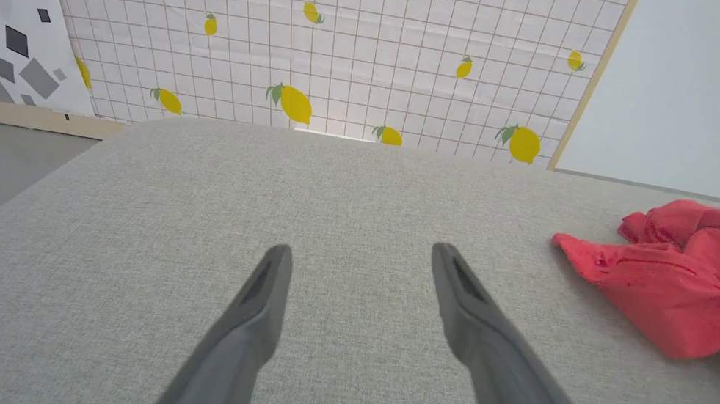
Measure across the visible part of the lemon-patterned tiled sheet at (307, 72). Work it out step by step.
Real size ≈ 124.3 cm
Endpoints: (84, 72), (593, 72)
Apparent size = 593 - 84 = 509 px
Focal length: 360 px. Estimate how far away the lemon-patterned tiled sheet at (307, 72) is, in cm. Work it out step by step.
Depth = focal length × real size / apparent size = 360 × 124.3 / 509 = 87.9 cm
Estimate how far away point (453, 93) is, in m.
0.848
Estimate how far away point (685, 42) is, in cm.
85.6
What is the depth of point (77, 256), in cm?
23.3
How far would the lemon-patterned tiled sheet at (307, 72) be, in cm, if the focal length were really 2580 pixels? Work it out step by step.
Depth = focal length × real size / apparent size = 2580 × 124.3 / 509 = 630.0 cm
